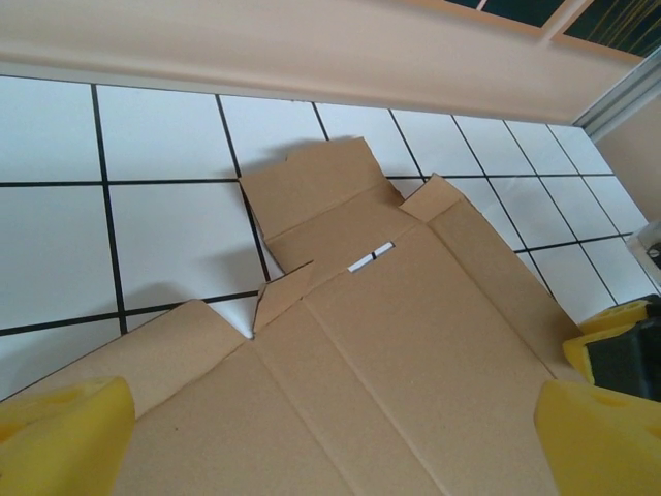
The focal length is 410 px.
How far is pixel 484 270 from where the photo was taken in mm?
391

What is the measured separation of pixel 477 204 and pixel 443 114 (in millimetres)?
154

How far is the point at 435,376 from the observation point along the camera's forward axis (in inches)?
12.61

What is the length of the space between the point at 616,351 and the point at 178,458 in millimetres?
307

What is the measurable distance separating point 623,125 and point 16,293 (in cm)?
82.9

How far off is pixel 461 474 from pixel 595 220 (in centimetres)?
40.9

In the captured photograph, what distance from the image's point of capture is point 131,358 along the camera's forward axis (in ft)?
0.793

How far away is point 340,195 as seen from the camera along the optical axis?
374 mm

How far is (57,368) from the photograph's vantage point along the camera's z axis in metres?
0.225

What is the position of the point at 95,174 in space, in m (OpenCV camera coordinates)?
(-0.167, -0.055, 0.290)

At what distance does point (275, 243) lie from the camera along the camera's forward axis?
12.65 inches

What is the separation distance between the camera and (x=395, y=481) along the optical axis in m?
0.268

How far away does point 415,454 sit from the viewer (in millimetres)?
283

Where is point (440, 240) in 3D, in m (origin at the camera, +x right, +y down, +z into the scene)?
(0.109, -0.010, 0.398)

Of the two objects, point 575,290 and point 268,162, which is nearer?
point 268,162

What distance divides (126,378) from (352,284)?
0.571 feet

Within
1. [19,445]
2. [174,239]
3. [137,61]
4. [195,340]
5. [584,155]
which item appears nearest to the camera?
[19,445]

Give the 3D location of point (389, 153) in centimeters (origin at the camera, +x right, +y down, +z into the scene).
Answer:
(6.5, -10.2, 43.2)

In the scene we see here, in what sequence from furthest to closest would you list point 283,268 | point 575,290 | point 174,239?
point 575,290
point 283,268
point 174,239

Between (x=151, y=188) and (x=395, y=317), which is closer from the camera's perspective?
(x=151, y=188)

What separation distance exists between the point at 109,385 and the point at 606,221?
629 mm

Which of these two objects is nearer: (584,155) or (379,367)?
(379,367)

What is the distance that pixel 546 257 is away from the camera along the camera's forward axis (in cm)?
45.3
